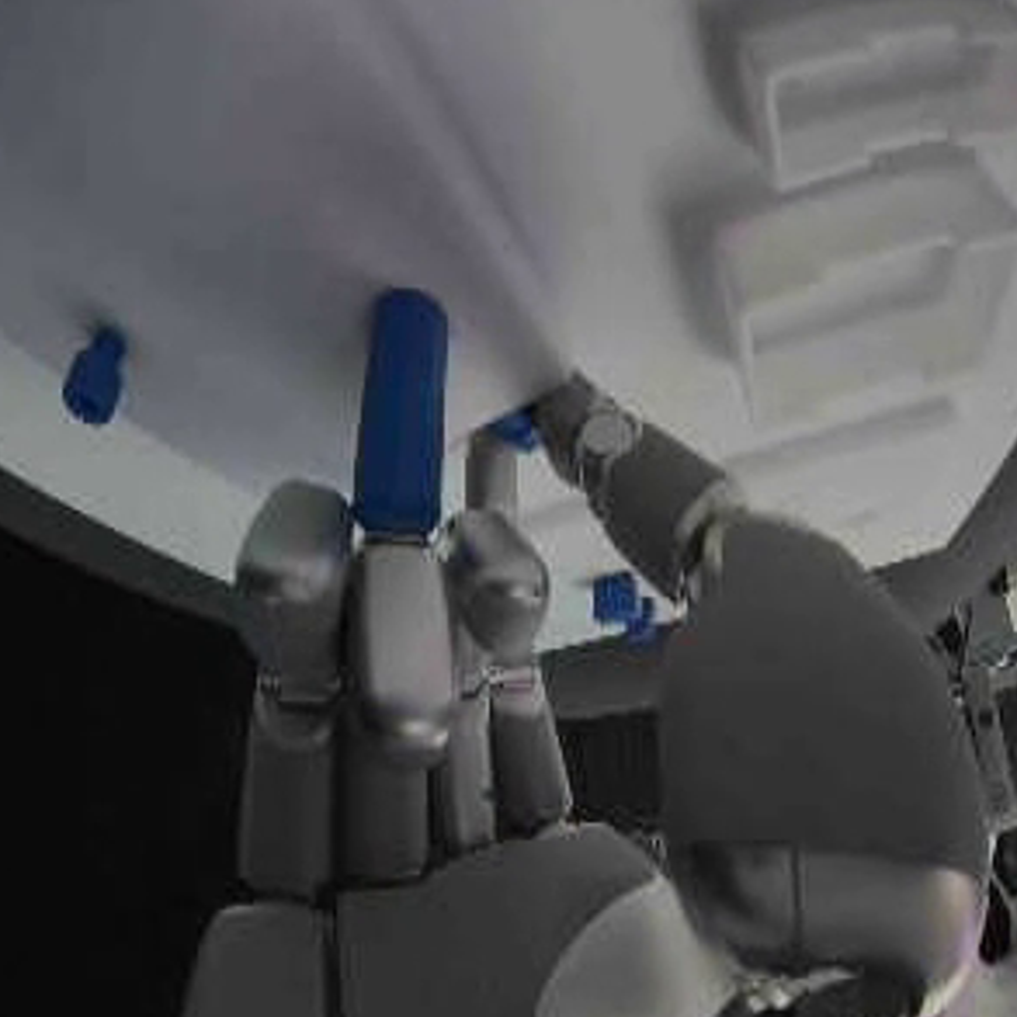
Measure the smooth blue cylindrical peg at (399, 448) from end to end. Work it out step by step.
Real size ~ 4.3 cm
Edge pixels: (396, 535), (405, 289)
Size in the image = sqrt((405 - 396)**2 + (535 - 289)**2) = 246 px
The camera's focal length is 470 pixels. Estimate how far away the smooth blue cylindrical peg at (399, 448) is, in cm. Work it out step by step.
Distance from the camera = focal length * real size / size in the image = 470 * 4.3 / 246 = 8.2 cm
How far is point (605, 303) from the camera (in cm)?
10.8
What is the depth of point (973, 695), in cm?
92.3
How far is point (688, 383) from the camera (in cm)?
13.2
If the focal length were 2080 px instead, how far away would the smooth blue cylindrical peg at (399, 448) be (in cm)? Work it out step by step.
Distance from the camera = focal length * real size / size in the image = 2080 * 4.3 / 246 = 36.4 cm
